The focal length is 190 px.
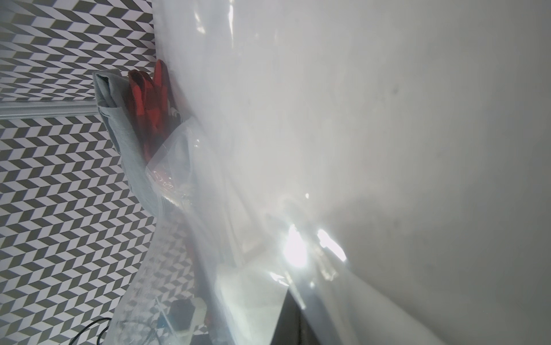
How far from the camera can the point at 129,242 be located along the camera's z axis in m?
0.647

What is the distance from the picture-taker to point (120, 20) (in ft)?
0.980

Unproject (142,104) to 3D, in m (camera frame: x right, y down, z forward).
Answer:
(-0.199, -0.097, 0.280)

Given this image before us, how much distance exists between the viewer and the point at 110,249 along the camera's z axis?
0.616 metres

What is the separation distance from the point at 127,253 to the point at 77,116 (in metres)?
0.423

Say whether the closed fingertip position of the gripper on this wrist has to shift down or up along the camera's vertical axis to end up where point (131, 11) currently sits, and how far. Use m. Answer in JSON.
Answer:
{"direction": "up", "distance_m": 0.278}

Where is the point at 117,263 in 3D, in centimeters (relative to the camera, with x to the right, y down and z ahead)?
(-52.8, 26.8, 62.8)

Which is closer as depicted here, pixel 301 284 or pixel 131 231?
pixel 301 284

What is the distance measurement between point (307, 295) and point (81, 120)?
31.82 inches

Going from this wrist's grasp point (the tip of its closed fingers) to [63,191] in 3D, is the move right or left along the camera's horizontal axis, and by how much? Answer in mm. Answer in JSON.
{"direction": "left", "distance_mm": 625}

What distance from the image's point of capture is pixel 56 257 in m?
0.542

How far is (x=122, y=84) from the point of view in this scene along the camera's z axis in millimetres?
272

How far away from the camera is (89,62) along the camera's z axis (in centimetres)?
38.1

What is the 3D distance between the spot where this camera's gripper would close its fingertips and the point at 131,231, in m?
0.757

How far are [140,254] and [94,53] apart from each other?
578 mm

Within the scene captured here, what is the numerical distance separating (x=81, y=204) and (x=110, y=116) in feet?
1.694

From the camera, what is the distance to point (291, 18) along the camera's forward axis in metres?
0.057

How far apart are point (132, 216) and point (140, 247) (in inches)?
4.15

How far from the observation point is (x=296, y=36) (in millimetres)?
58

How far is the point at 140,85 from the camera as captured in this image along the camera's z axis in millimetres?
286

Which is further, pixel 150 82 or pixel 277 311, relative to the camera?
pixel 150 82

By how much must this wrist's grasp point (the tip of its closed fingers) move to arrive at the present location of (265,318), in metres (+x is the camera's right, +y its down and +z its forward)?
(-0.008, 0.028, 0.018)

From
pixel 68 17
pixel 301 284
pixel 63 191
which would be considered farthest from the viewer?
pixel 63 191

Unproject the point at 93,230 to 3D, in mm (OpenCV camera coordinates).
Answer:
(-571, 157, 592)

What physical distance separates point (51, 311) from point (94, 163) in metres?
0.398

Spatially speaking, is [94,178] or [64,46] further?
[94,178]

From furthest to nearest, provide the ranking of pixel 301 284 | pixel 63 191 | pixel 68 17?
1. pixel 63 191
2. pixel 68 17
3. pixel 301 284
